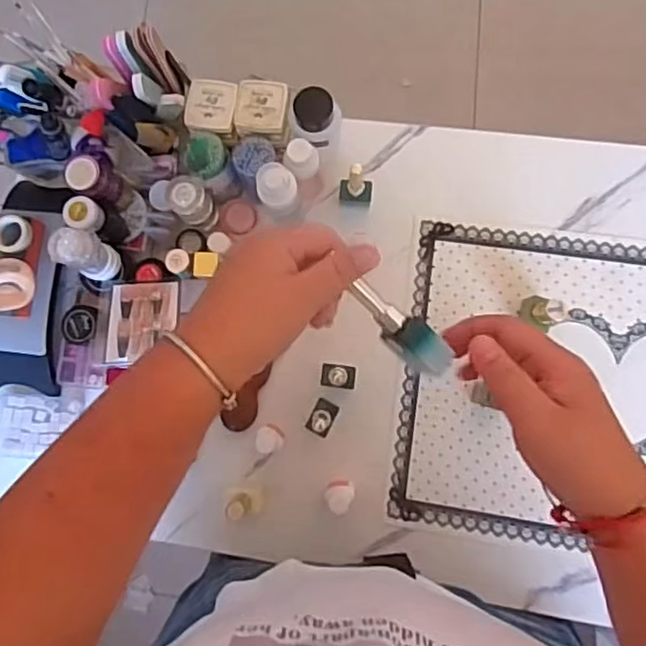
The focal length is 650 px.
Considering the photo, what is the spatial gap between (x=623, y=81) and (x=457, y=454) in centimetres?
116.8

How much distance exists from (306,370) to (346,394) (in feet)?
0.148

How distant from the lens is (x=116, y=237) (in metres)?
0.610

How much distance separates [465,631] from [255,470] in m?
0.283

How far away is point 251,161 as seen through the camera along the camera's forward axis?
56.9cm

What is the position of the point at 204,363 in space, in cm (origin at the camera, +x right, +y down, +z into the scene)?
(-6.8, 2.2, 37.1)

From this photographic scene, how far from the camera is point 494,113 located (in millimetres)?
1414

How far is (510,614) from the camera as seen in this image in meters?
0.618

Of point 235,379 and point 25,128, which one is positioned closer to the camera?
point 235,379

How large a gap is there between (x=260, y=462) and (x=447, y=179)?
1.113 ft

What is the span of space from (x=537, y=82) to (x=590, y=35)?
166 millimetres

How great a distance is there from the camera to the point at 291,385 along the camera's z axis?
64.5 cm

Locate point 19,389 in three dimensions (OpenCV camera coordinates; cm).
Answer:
(-31.9, 6.9, 66.8)

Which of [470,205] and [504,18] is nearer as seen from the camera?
[470,205]

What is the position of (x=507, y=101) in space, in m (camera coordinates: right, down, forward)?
(0.405, -0.491, 1.418)

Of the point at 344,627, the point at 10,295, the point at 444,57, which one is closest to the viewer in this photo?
the point at 344,627

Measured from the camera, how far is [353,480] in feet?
2.104

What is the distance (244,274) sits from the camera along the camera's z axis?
39.1 centimetres

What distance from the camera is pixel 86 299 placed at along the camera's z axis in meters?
0.663

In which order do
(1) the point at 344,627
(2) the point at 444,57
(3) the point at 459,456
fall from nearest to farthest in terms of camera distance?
(1) the point at 344,627
(3) the point at 459,456
(2) the point at 444,57

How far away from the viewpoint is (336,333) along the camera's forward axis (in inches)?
25.15

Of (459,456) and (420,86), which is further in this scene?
(420,86)

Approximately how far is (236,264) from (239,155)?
211mm
